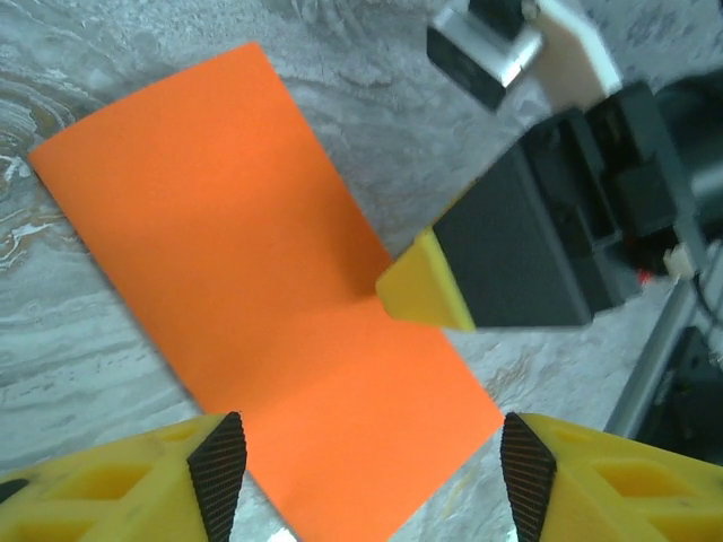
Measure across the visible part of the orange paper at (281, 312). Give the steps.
Physical span ≈ 19.8 cm
Endpoints: (137, 93), (413, 512)
Apparent span = √((413 - 137)² + (512 - 93)²) = 502 px
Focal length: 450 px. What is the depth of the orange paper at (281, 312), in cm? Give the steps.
Distance = focal length × physical span / apparent span = 450 × 19.8 / 502 = 17.7 cm
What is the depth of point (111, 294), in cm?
15.8
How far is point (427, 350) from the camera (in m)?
0.198
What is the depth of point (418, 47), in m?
0.300
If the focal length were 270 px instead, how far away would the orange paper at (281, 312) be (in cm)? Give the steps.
Distance = focal length × physical span / apparent span = 270 × 19.8 / 502 = 10.6 cm
